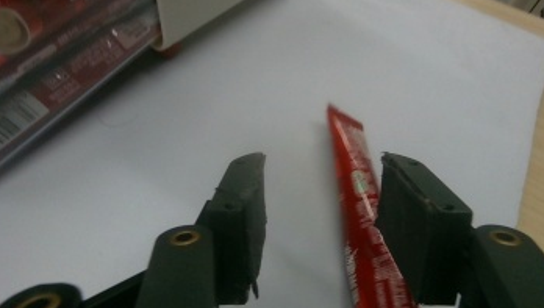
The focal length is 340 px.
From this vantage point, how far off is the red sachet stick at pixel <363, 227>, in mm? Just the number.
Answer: 139
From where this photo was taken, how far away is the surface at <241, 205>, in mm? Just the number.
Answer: 75
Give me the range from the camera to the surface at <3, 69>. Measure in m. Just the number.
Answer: 0.13
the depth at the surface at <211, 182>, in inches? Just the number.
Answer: 6
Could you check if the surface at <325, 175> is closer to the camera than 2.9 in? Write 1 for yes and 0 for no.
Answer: 0
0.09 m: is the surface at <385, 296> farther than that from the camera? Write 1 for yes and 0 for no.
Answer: 1
